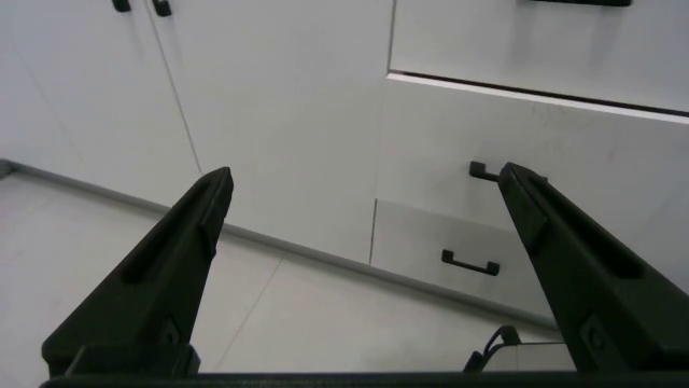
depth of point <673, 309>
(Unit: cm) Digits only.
7.2

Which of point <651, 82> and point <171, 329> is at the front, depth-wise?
point <171, 329>

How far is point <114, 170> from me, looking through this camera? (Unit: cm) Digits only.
88.2

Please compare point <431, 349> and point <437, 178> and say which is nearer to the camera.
point <437, 178>

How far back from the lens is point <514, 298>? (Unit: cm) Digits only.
66.1

